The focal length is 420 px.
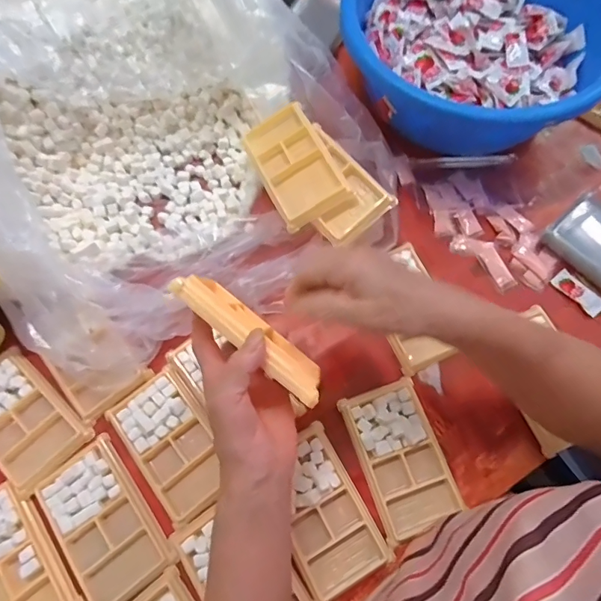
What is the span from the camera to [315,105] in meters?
0.49

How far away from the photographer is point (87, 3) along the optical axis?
1.558 ft

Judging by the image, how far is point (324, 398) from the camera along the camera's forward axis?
43.5cm

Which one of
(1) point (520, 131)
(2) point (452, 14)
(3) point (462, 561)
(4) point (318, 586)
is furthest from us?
(2) point (452, 14)

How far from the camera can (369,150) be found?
0.47 m

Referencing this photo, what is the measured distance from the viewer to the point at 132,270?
1.530 ft

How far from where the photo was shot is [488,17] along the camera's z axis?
55.2cm

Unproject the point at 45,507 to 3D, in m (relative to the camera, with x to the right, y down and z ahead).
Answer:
(-0.238, 0.193, 0.392)

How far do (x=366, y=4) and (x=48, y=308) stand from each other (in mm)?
505

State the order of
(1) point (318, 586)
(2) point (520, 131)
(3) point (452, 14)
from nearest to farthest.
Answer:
(1) point (318, 586) < (2) point (520, 131) < (3) point (452, 14)

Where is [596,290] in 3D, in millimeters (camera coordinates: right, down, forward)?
(332, -11, 471)

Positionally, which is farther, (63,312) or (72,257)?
(72,257)

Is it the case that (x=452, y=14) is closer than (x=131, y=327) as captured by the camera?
No

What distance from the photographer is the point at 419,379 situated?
440 mm

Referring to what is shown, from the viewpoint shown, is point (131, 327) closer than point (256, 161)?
Yes

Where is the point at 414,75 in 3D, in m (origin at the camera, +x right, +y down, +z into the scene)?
(0.135, -0.268, 0.500)

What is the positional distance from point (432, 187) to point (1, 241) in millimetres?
464

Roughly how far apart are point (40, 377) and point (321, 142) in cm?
39.0

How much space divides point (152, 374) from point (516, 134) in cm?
46.8

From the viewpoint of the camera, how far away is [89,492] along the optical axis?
15.65 inches

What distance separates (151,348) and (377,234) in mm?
267

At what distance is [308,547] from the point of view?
1.243ft

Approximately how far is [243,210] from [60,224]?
20.8 cm
